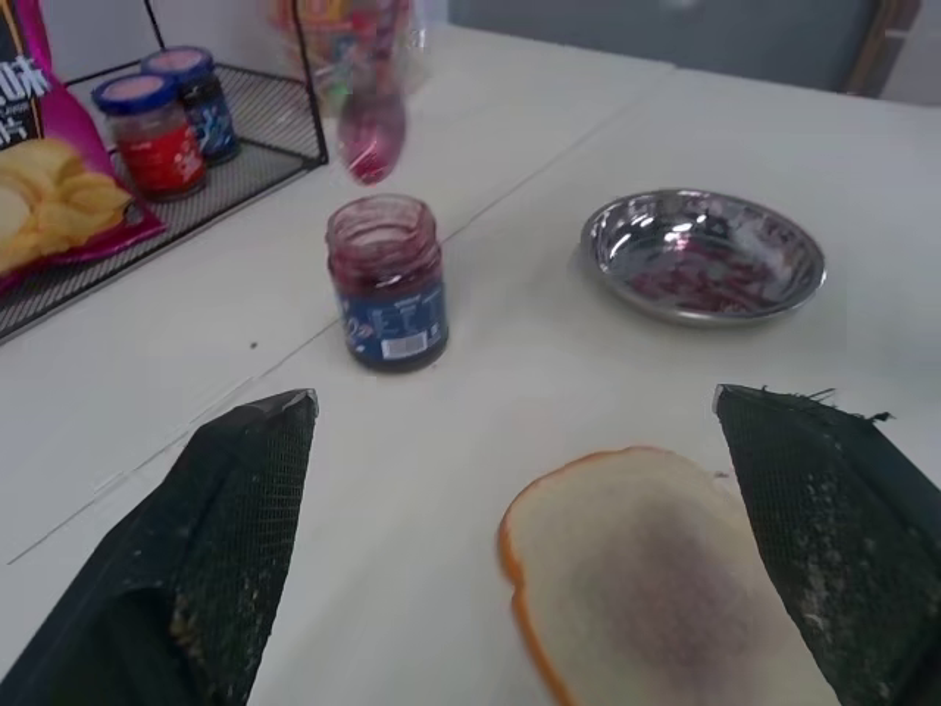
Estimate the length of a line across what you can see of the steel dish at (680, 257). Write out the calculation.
Real span ≈ 13.5 cm
Endpoints: (587, 257), (824, 257)
Apparent span = 824 - 587 = 237 px
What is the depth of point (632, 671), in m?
0.200
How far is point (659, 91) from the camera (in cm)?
63.2
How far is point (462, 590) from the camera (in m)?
0.234
